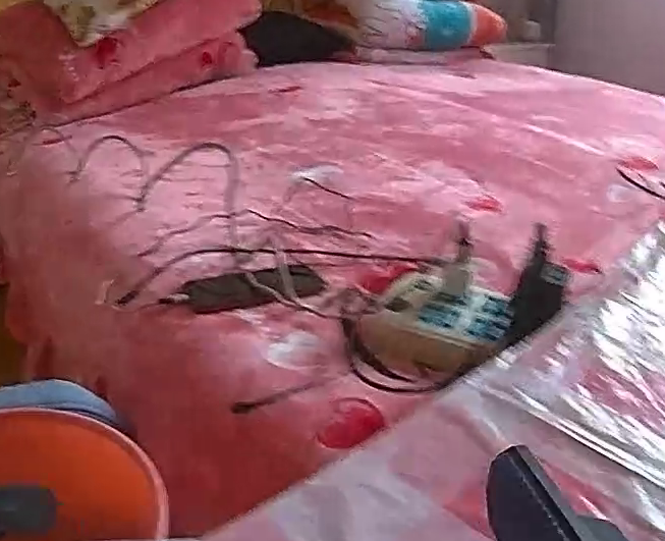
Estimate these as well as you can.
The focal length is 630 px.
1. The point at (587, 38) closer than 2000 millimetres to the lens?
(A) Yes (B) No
B
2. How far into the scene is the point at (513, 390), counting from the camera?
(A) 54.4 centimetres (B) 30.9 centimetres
B
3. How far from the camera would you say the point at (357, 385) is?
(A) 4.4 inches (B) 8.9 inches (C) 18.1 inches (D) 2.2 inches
C
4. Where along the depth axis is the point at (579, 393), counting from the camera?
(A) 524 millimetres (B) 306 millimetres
B
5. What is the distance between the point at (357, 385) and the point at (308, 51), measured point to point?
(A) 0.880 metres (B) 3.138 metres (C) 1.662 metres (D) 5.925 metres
C
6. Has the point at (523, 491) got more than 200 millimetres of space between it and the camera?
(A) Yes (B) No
B
